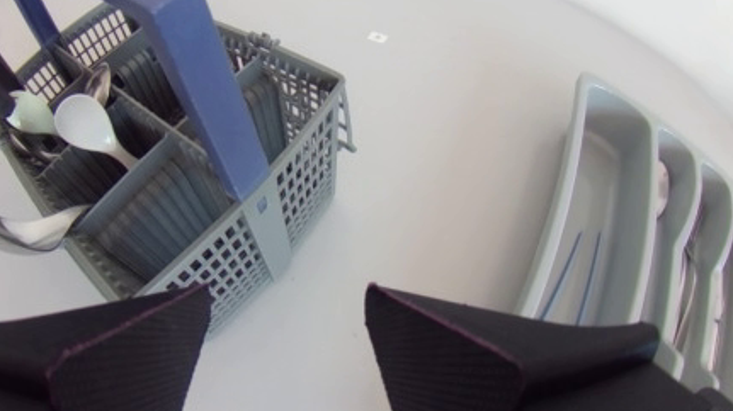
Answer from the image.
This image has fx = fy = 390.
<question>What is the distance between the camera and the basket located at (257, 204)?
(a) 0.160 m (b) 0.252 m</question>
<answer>a</answer>
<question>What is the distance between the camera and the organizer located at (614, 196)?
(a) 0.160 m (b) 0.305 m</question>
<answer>b</answer>
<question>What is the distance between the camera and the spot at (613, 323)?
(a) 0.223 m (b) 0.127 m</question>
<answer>a</answer>
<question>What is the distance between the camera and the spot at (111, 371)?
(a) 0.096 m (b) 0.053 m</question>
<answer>b</answer>
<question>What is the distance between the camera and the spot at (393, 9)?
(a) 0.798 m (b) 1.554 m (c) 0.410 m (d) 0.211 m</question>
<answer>c</answer>
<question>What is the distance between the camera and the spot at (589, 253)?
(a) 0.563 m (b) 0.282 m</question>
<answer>b</answer>
